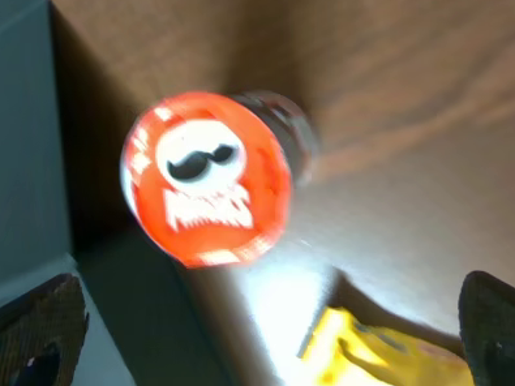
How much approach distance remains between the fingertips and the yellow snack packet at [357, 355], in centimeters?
10.9 cm
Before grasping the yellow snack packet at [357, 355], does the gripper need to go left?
No
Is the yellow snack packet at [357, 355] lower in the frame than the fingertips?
Yes
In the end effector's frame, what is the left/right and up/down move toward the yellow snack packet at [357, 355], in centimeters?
5.5 cm to the right and 14.7 cm down
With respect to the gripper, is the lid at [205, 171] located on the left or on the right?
Left
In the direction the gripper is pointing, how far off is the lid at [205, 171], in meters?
0.078 m
